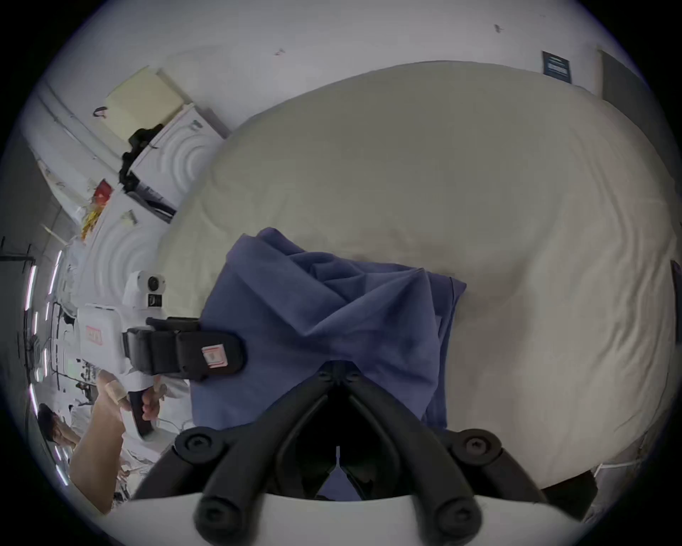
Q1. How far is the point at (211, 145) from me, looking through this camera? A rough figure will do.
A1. Around 888mm.

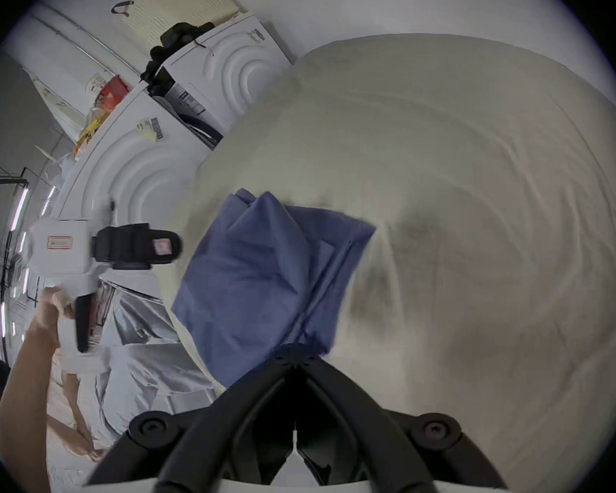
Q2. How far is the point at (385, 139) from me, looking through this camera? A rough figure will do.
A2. Around 233mm.

